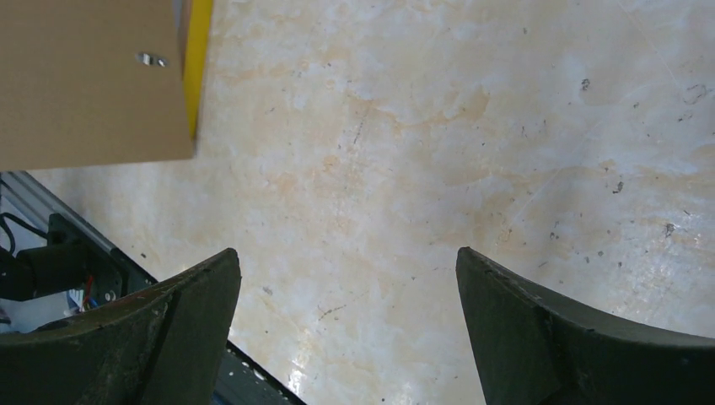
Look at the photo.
[request] Which one is more distant from the lens: pixel (347, 376) or pixel (179, 128)?
[reply] Pixel (179, 128)
[request] I'm trying to figure out if pixel (24, 296) or pixel (488, 117) is closer to the camera. Which?
[reply] Pixel (488, 117)
[request] Which is closer to the camera if you compare pixel (557, 120) and pixel (245, 102)?
[reply] Pixel (557, 120)
[request] How far does pixel (347, 376) sit from pixel (582, 109)?
[reply] Approx. 24.9 centimeters
[request] Camera-to-pixel (582, 109) range?
[reply] Approx. 19.2 centimeters
[request] Any idea how far pixel (179, 128) is from pixel (24, 296)?
[reply] Approx. 29.0 centimeters
